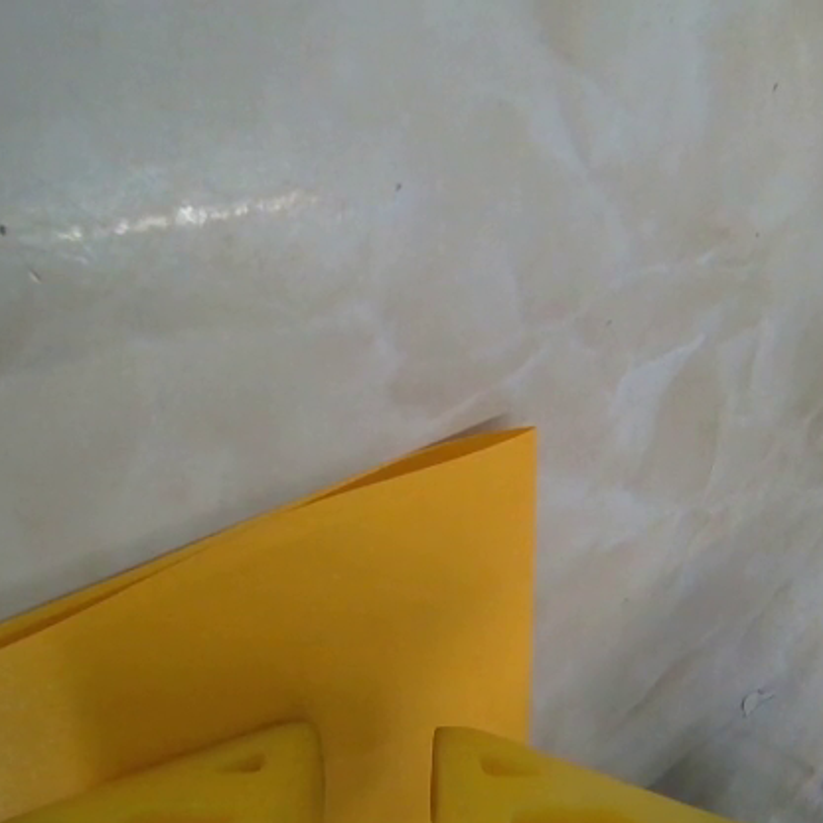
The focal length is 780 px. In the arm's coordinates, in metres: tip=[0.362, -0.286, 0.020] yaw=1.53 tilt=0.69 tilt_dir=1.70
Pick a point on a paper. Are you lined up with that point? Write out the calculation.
Paper: pixel (364, 610)
Spot straight below the gripper: (355, 749)
Error right in the image ~ 0.001 m
Error up in the image ~ 0.020 m
Image right, in the arm's axes = (cos(yaw), sin(yaw)) = (cos(1.53), sin(1.53)) = (0.041, 0.999)
Image up, in the arm's axes = (-sin(yaw), cos(yaw)) = (-0.999, 0.041)
Move = error right * image right + error up * image up = 0.001 * (0.041, 0.999) + 0.020 * (-0.999, 0.041) = (-0.020, 0.002) m
Goal = tip + move = (0.362, -0.286) + (-0.020, 0.002) = (0.342, -0.284) m
Distance to move = sqrt((-0.020)**2 + 0.002**2) = 0.02010 m
Lined up (within 0.02 m)? 0.02010 >= 0.02, so no
